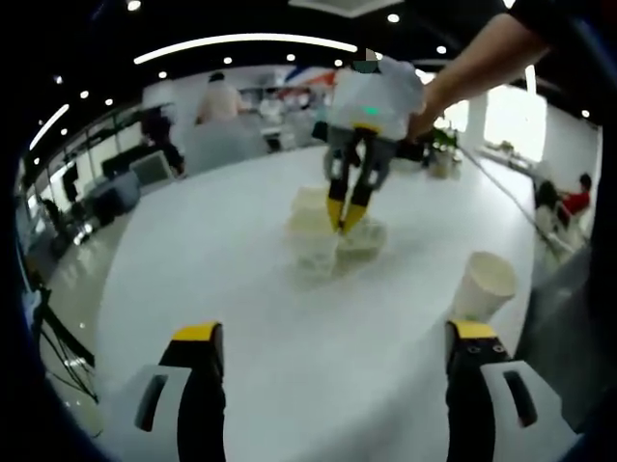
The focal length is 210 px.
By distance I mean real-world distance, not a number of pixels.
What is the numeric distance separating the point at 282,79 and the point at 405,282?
213.19 inches

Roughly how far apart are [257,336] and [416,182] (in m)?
0.664

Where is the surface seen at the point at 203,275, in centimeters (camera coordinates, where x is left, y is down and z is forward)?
(18.1, 7.3, 31.1)

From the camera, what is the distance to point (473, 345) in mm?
65

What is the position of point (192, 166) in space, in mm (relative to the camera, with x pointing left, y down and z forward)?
(610, -335, 909)

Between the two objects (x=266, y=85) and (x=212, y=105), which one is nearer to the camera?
(x=212, y=105)

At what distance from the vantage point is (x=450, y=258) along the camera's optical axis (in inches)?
11.75

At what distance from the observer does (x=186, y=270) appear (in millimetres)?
323

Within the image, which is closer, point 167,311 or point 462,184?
point 167,311

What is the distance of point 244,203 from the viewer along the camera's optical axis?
0.546 m

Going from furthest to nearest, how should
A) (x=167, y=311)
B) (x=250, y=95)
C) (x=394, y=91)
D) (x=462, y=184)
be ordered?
1. (x=250, y=95)
2. (x=462, y=184)
3. (x=167, y=311)
4. (x=394, y=91)

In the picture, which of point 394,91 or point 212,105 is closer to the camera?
point 394,91

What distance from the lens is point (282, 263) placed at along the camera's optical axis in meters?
0.328

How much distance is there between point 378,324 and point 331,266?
106 mm

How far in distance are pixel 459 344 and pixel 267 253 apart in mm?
319

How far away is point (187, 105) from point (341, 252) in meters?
4.930

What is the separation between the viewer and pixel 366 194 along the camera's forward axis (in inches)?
9.06

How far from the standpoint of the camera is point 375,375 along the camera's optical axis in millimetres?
165

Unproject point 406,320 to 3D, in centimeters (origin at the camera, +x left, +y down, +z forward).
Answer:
(-11.9, 11.2, 21.7)

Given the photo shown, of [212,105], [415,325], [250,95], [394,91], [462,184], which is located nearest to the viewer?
[394,91]

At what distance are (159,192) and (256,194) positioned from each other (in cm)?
59.6

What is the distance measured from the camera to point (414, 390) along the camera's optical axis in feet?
0.461

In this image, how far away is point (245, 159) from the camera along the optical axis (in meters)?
1.039
